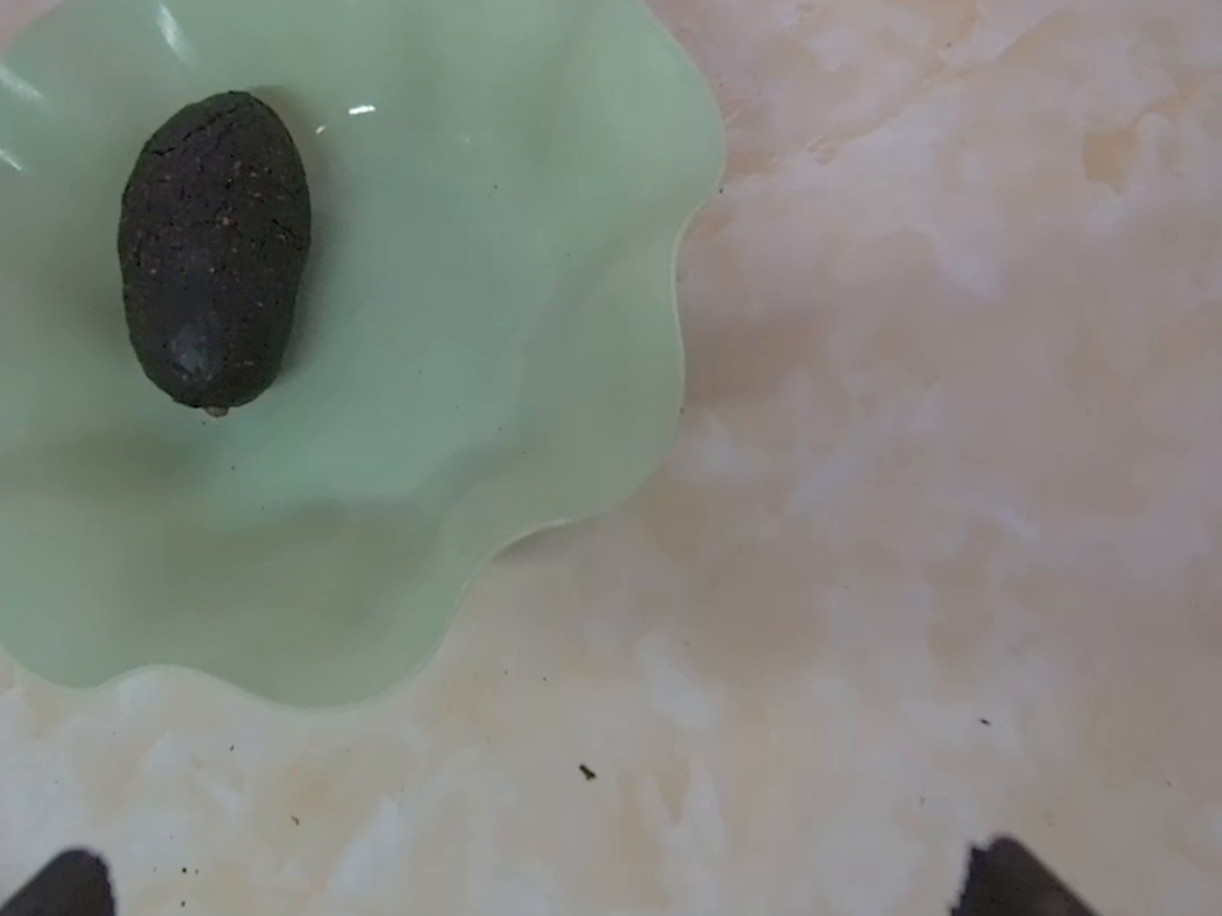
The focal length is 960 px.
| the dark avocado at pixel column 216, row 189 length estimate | 0.09m |
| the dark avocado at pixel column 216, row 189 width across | 0.05m |
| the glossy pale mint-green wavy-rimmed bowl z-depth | 0.27m |
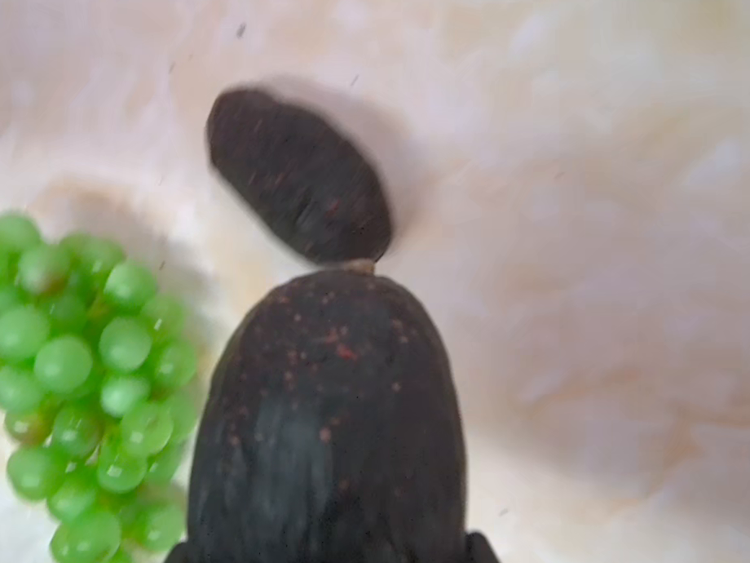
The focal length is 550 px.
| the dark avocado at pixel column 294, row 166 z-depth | 0.19m |
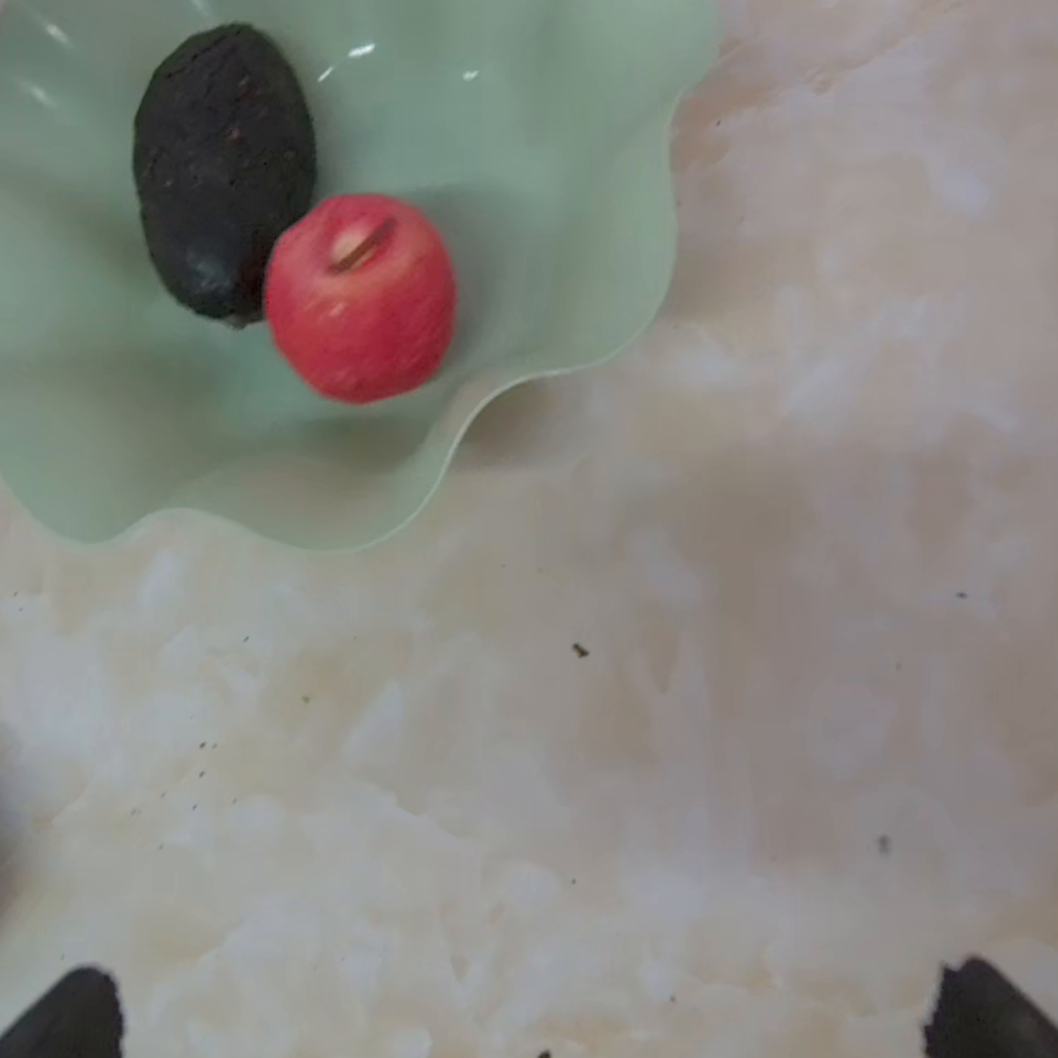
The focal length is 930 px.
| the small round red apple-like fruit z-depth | 0.24m |
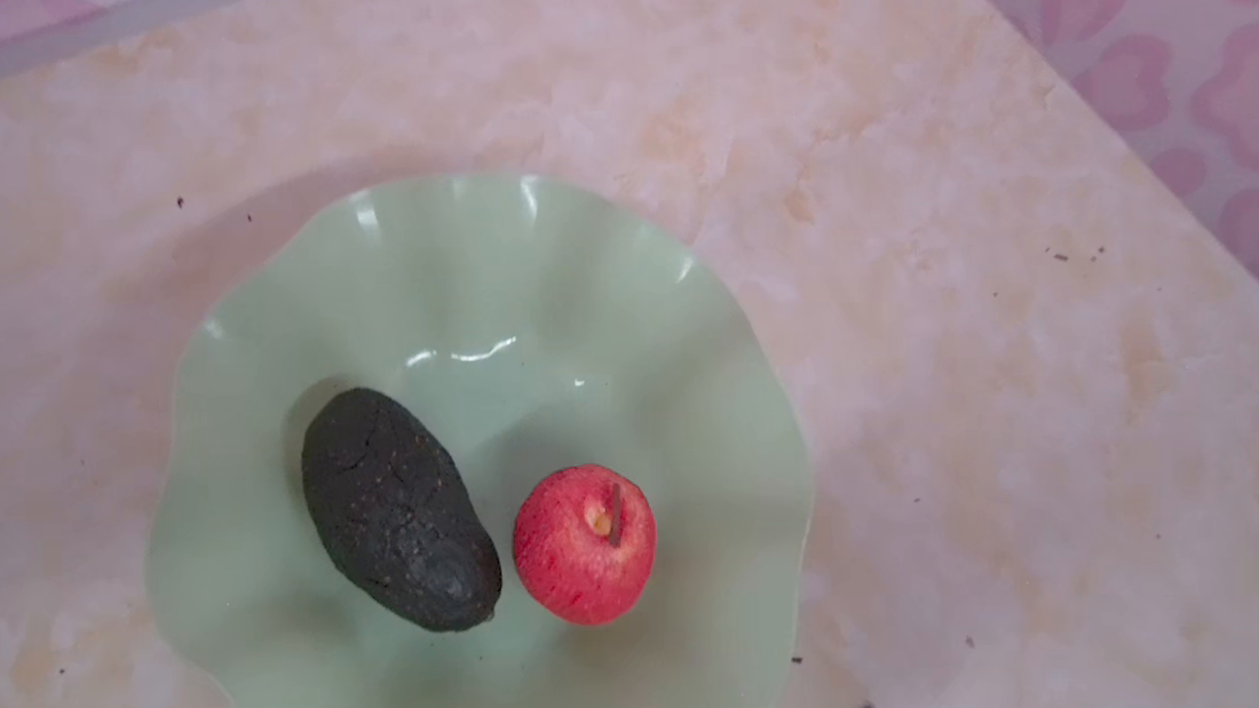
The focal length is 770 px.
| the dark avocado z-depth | 0.26m |
